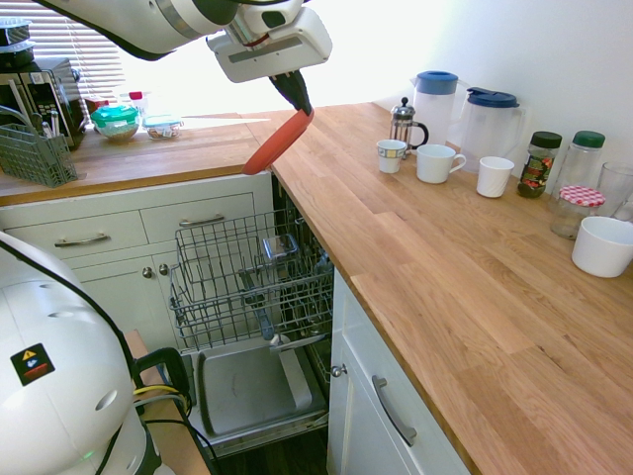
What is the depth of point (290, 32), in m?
0.549
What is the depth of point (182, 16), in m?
0.453
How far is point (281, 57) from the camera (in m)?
0.605
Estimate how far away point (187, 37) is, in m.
0.487
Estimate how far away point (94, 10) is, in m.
0.441
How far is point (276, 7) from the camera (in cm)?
52.8
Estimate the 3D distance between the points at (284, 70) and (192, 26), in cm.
18.9
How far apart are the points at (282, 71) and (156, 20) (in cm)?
21.5
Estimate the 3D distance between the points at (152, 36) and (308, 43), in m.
0.212
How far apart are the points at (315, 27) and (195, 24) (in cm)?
17.5
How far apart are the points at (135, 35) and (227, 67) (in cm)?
19.5
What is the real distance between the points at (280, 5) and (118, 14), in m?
0.207
